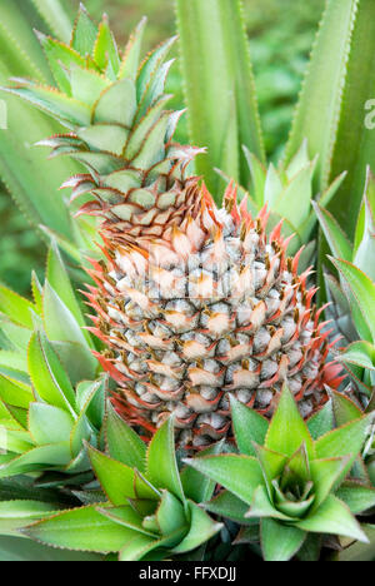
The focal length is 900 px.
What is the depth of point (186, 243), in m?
0.49
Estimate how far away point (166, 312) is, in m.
0.49
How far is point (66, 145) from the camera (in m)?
0.48
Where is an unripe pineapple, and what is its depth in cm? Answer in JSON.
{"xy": [176, 253], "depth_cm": 49.7}
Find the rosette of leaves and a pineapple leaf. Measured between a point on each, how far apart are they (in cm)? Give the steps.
Rosette of leaves: pixel (135, 502), depth ≈ 47.9 cm
Pineapple leaf: pixel (80, 531), depth ≈ 47.3 cm
Gap across the image ≈ 3.2 cm
Depth gap = 47.9 − 47.3 = 0.6 cm
Straight-line distance = √(gap across the image² + depth gap²) = √(3.2² + 0.6²) = 3.3 cm
